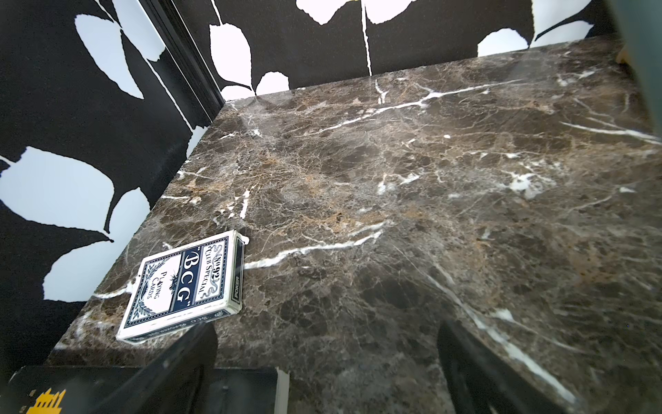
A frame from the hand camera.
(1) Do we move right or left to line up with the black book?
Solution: left
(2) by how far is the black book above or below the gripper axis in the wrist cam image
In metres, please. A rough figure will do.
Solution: down: 0.06 meters
